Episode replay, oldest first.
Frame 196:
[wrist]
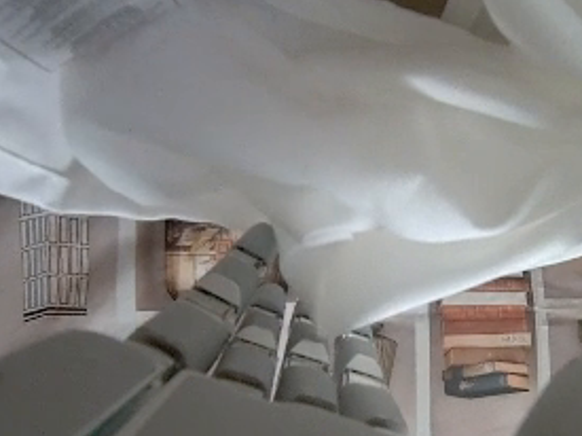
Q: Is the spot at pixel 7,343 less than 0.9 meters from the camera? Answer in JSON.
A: {"estimate": true}
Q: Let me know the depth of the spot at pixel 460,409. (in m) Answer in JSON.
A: {"estimate_m": 0.540}
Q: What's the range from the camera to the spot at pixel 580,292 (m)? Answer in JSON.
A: {"estimate_m": 0.584}
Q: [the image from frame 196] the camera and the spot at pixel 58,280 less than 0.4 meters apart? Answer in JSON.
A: {"estimate": false}
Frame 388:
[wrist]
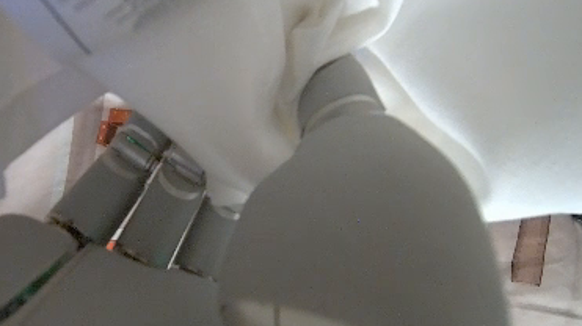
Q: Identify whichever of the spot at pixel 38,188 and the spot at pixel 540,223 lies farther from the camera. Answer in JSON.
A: {"estimate": "spot at pixel 540,223"}
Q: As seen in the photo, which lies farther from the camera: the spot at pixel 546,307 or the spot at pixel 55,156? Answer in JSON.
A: {"estimate": "spot at pixel 546,307"}
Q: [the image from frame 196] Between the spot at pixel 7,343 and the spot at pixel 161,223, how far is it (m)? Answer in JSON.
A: {"estimate_m": 0.187}
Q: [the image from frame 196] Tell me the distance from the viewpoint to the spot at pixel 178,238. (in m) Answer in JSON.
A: {"estimate_m": 0.554}
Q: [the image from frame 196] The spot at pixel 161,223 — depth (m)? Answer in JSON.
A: {"estimate_m": 0.560}
